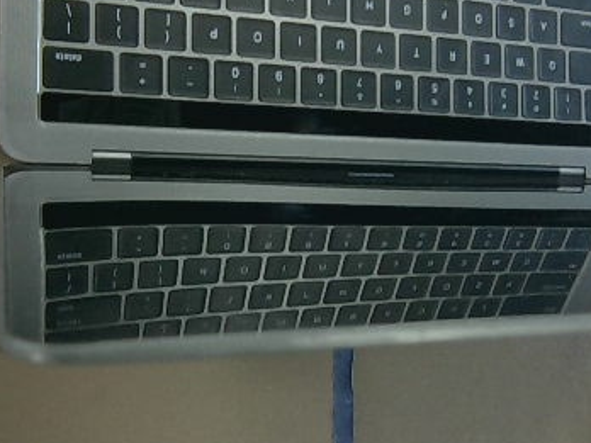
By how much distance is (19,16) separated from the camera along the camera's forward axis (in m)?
0.299

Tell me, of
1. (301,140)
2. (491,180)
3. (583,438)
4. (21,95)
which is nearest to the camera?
(21,95)

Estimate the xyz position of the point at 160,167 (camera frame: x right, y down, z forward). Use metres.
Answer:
(-0.054, -0.022, 0.315)

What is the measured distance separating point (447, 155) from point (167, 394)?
6.41 inches

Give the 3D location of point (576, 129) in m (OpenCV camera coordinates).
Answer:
(0.140, -0.046, 0.390)

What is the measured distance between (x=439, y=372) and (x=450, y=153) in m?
0.103

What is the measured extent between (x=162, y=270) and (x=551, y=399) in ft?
0.895

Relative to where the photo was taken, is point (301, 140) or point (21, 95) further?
point (301, 140)

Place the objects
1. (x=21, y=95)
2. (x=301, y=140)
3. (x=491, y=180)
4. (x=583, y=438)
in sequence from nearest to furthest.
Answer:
(x=21, y=95)
(x=301, y=140)
(x=491, y=180)
(x=583, y=438)

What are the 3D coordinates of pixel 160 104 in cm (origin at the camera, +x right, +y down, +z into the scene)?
(-5.4, -4.7, 31.7)

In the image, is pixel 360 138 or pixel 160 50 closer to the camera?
pixel 160 50

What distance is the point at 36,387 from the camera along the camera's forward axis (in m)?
0.309

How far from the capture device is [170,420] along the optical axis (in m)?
0.327

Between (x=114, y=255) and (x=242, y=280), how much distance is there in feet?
0.117

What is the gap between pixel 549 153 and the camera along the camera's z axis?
38.4 cm

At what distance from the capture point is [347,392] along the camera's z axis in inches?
13.96

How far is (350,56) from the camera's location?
0.347 metres

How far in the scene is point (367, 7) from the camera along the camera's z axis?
1.147 feet

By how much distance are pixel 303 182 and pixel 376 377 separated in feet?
0.316

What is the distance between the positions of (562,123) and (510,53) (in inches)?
1.77

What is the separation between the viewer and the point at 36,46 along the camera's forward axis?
0.988 ft

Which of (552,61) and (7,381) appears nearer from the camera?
(7,381)

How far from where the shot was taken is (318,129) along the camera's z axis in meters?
0.341
